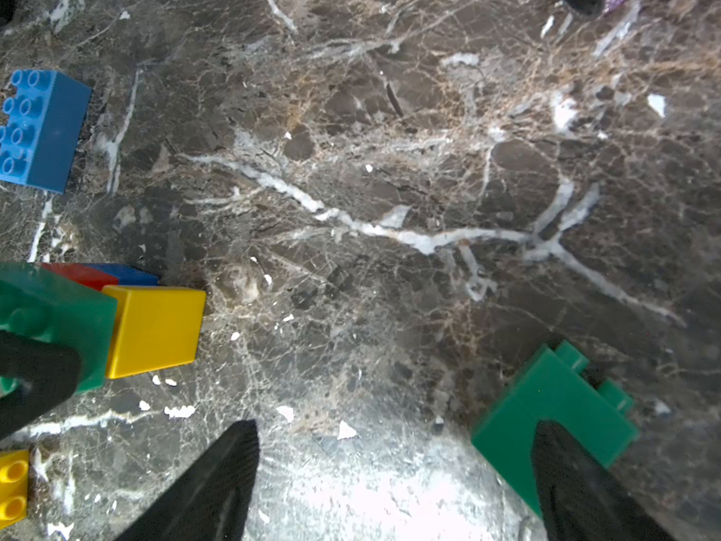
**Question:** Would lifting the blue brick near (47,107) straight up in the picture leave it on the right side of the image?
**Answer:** no

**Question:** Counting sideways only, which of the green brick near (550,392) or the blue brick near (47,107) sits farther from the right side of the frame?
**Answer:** the blue brick

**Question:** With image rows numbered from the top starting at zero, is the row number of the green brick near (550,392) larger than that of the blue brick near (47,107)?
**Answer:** yes

